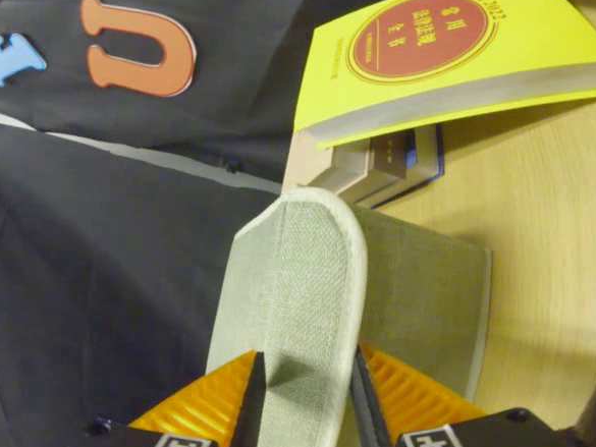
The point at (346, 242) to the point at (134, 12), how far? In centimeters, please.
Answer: 67.1
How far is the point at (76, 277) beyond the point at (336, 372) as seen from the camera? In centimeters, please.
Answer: 77.5
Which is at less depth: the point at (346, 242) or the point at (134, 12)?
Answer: point at (346, 242)
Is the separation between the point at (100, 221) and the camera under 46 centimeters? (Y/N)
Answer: N
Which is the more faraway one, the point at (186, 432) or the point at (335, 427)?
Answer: point at (335, 427)
